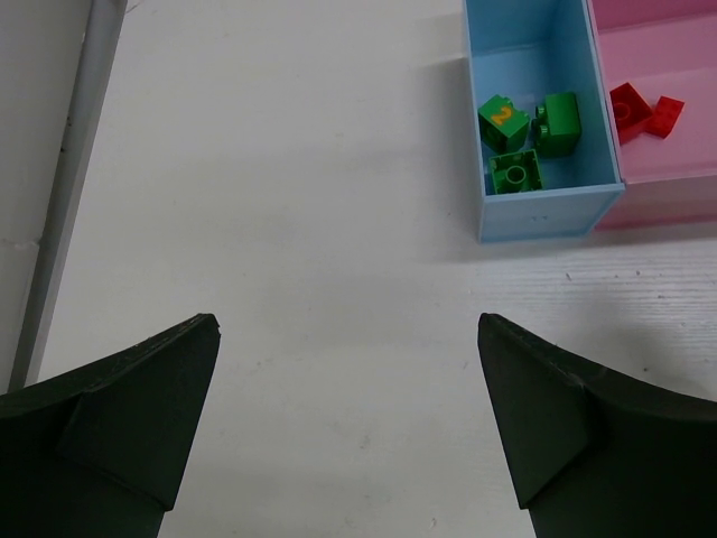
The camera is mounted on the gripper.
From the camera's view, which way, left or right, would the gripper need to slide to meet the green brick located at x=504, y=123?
Right

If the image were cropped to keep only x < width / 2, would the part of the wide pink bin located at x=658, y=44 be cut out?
Yes

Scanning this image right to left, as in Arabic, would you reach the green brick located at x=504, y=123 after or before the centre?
Before

